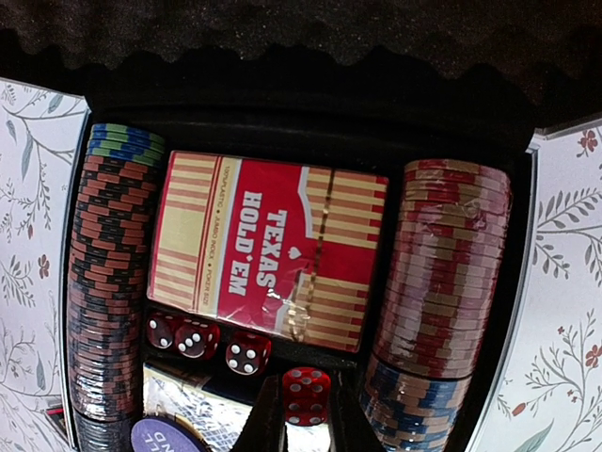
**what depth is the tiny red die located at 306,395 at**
81 mm

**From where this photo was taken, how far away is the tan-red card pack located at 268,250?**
117 mm

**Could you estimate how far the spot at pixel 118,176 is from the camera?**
115 mm

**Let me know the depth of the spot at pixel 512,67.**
71 mm

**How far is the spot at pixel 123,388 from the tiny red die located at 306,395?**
100 mm

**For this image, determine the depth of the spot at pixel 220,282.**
120 mm

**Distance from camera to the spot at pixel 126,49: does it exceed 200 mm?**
No

